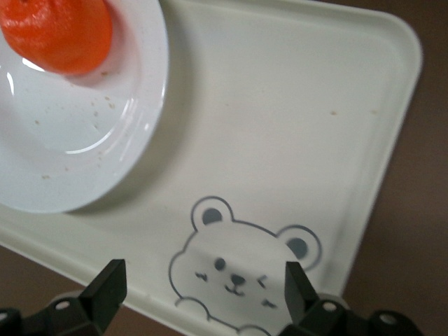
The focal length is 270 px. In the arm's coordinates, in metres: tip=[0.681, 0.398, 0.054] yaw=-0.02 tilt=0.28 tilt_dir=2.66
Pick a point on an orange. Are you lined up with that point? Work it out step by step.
Orange: at (63, 35)
Where the gripper would land: (227, 244)
Gap right in the picture: about -0.103 m
Gap up in the picture: about 0.154 m
Picture right, in the arm's axes = (cos(yaw), sin(yaw)) = (cos(-0.02), sin(-0.02)) = (1.000, -0.020)
Picture up, in the arm's axes = (-sin(yaw), cos(yaw)) = (0.020, 1.000)
Move = gap right * picture right + gap up * picture up = -0.103 * (1.000, -0.020) + 0.154 * (0.020, 1.000) = (-0.100, 0.156) m
Target = tip + move = (0.681, 0.398) + (-0.100, 0.156) = (0.581, 0.554) m
Distance to move = sqrt((-0.100)^2 + 0.156^2) = 0.185 m
Lined up (within 0.02 m)? 0.185 >= 0.02, so no
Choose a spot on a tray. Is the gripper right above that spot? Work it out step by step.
Tray: at (259, 173)
Where the gripper would land: (227, 244)
Gap right in the picture: about 0.025 m
Gap up in the picture: about 0.056 m
Picture right, in the arm's axes = (cos(yaw), sin(yaw)) = (cos(-0.02), sin(-0.02)) = (1.000, -0.020)
Picture up, in the arm's axes = (-sin(yaw), cos(yaw)) = (0.020, 1.000)
Move = gap right * picture right + gap up * picture up = 0.025 * (1.000, -0.020) + 0.056 * (0.020, 1.000) = (0.026, 0.056) m
Target = tip + move = (0.681, 0.398) + (0.026, 0.056) = (0.707, 0.454) m
Distance to move = sqrt(0.026^2 + 0.056^2) = 0.062 m
Lined up (within 0.02 m)? 0.062 >= 0.02, so no
